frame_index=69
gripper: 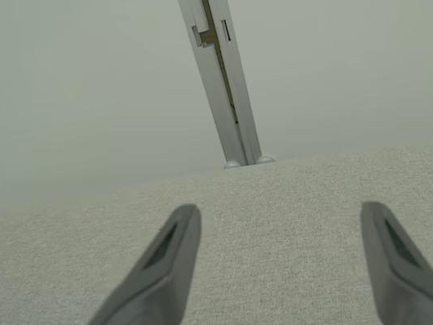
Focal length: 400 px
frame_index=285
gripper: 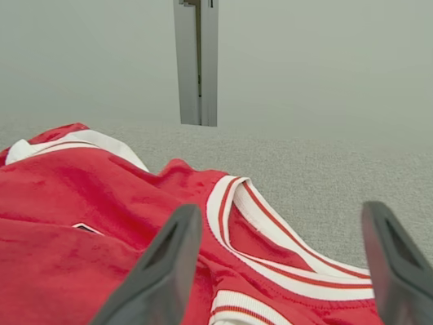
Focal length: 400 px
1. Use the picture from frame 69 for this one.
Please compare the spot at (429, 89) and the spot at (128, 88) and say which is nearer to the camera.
the spot at (429, 89)
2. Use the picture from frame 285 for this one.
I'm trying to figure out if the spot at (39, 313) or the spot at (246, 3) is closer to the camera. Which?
the spot at (39, 313)
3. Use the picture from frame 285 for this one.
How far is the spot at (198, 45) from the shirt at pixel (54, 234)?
60.9 cm
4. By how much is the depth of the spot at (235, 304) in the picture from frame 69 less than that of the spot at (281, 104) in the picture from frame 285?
51.5 cm
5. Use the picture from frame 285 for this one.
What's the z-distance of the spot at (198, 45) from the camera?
77.9 cm
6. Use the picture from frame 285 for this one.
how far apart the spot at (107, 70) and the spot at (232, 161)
50.6 cm
